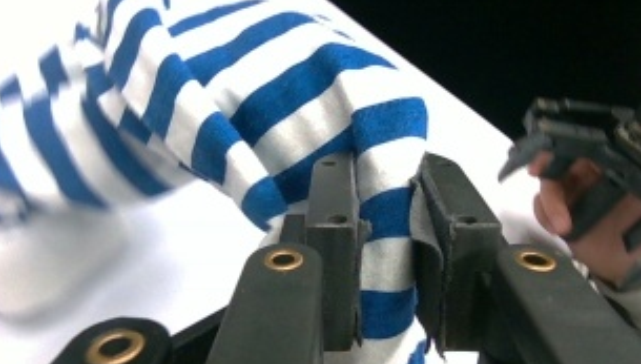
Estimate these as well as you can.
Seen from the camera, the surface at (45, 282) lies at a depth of 7.5 inches.
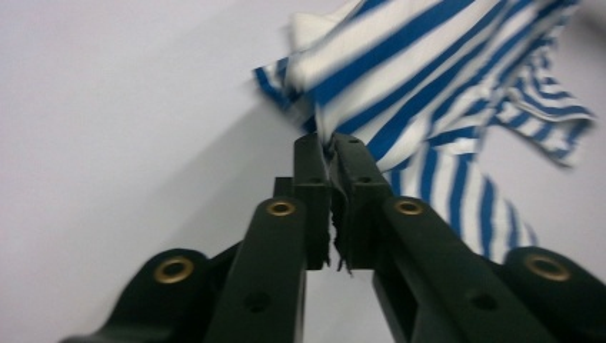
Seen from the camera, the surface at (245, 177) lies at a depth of 6.8 inches.
